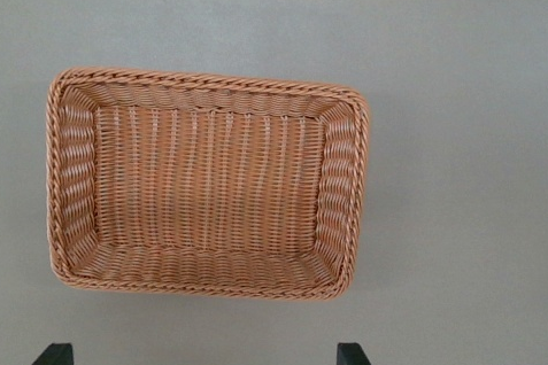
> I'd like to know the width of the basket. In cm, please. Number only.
24.0
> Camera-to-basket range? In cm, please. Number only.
54.1
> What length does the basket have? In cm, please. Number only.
34.0
